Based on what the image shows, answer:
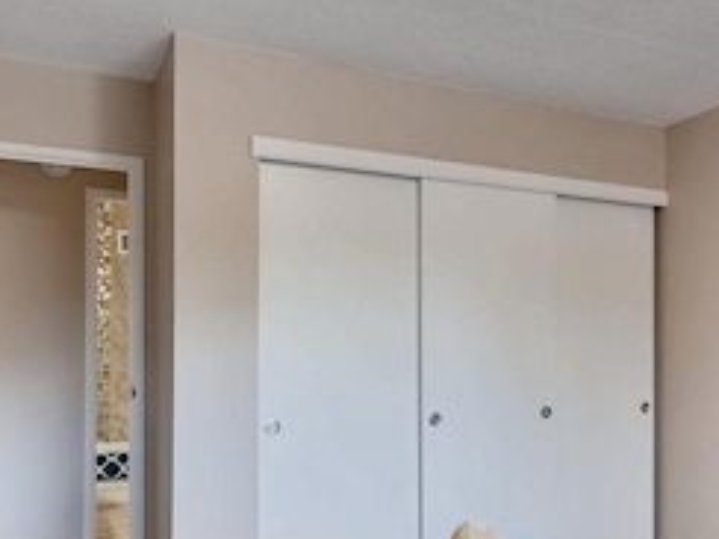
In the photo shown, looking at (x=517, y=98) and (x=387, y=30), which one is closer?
(x=387, y=30)

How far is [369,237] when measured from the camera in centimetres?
369

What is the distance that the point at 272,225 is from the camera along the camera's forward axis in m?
3.56

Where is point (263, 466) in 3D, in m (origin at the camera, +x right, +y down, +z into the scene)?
(-0.35, 0.79, 3.46)

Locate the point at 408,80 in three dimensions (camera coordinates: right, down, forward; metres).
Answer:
(0.24, -0.81, 3.76)

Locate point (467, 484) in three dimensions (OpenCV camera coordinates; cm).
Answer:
(50, 99, 375)

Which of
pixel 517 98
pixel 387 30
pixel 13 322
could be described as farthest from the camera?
pixel 13 322

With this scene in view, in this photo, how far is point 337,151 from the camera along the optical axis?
142 inches

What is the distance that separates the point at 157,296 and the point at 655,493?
2.59 meters

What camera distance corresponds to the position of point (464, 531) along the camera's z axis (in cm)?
134

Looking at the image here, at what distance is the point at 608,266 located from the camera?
13.5 ft

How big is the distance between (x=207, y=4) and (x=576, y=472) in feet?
8.43

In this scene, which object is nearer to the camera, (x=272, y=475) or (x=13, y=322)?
(x=272, y=475)

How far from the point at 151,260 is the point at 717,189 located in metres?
2.59

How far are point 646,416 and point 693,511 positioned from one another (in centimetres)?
55

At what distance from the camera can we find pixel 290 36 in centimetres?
337

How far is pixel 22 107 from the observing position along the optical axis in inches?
153

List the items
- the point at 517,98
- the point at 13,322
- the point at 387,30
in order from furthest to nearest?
the point at 13,322
the point at 517,98
the point at 387,30

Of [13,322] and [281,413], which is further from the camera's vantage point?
[13,322]

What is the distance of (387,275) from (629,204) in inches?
54.2

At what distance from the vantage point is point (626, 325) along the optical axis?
411 cm

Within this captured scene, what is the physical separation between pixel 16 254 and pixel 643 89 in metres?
3.18

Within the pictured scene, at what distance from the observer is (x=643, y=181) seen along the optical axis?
4159 mm
